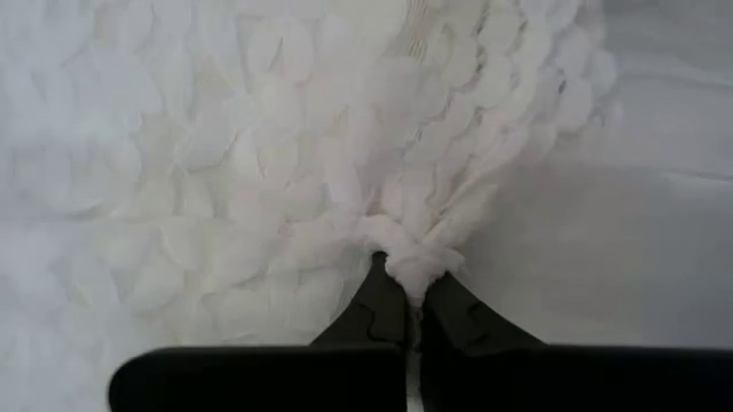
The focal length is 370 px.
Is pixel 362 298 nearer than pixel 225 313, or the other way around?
pixel 362 298

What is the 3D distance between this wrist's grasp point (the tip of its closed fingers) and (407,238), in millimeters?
10

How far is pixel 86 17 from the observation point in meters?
0.122

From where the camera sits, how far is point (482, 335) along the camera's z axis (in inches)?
2.37

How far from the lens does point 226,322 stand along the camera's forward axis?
0.396 feet

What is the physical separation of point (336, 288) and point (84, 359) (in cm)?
9.6

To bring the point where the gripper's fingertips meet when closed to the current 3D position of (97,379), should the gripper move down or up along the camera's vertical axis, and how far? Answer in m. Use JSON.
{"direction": "down", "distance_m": 0.043}

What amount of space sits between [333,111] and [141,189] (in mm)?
70

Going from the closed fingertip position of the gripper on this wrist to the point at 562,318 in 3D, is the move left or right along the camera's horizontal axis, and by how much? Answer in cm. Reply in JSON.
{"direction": "right", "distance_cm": 5.0}

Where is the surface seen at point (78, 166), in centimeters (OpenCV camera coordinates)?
(-9.8, -1.4, 12.4)

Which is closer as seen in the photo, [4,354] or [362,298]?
[362,298]

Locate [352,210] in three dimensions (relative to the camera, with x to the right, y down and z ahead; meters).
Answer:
(-0.005, 0.001, 0.113)

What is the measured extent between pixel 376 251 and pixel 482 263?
35mm

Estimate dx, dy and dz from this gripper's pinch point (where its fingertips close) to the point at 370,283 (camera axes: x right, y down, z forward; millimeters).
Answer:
(-10, -2, -28)

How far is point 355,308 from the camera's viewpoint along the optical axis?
70mm

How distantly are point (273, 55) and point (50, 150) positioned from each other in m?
0.084

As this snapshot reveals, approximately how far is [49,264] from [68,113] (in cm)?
5.3

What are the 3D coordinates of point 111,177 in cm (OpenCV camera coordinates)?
(-8.6, -1.0, 12.3)

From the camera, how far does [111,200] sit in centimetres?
12.4

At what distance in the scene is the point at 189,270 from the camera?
121 mm

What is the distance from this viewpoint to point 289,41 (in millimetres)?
113

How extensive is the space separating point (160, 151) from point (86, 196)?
32mm

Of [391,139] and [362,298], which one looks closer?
[362,298]

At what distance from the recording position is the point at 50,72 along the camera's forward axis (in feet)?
0.407

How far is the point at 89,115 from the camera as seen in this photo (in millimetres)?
123
